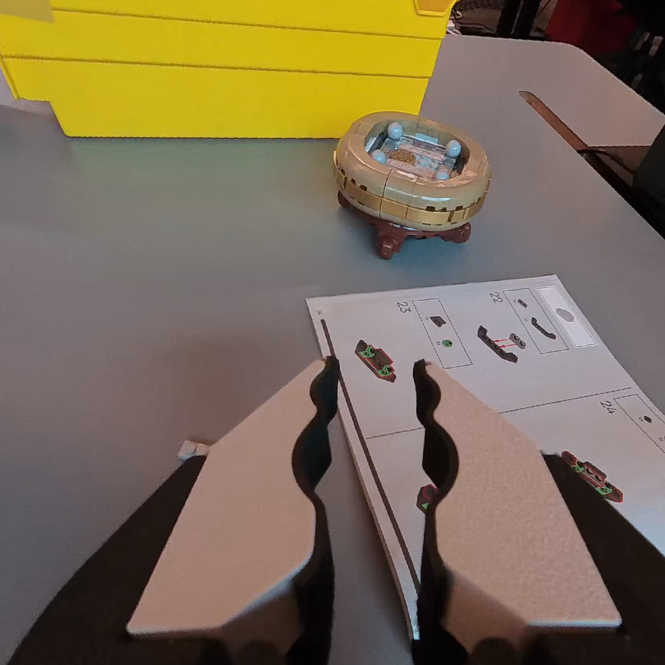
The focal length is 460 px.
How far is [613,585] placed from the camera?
59 millimetres

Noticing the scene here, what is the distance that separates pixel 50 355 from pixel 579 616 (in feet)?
0.824

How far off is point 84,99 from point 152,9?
76 mm

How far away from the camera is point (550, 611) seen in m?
0.056

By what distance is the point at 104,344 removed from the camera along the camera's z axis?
24.7 cm

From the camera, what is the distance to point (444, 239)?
33.4 centimetres

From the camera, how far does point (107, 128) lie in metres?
0.373

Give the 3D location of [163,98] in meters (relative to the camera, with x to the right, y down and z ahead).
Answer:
(-0.112, -0.154, 0.363)

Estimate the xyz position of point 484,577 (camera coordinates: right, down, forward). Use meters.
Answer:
(0.023, 0.038, 0.062)

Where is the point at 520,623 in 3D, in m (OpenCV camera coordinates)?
(0.026, 0.041, 0.055)

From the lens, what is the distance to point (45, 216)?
0.313 metres

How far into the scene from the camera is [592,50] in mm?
2794

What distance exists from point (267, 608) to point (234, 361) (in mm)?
188

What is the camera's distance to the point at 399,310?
0.917 ft

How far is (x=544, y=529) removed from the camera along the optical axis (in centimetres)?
6.9
